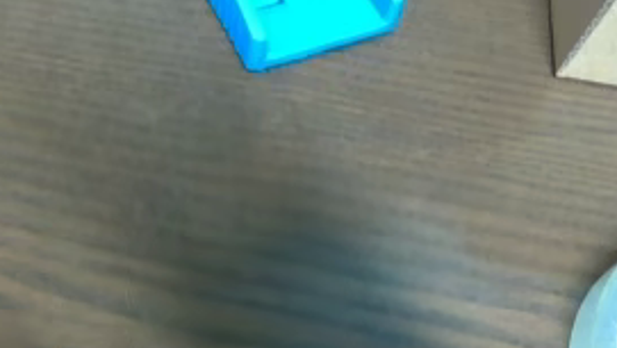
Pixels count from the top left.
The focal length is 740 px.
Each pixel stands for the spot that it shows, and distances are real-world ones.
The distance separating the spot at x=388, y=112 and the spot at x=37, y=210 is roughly 0.106 m.
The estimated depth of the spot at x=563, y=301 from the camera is 0.204 m.
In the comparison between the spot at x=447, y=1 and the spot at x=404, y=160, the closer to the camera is the spot at x=404, y=160.
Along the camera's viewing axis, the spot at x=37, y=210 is 0.191 m out.
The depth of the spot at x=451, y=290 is 0.200 m.
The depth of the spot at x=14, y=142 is 0.200 m.
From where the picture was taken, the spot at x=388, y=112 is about 0.227 m away.
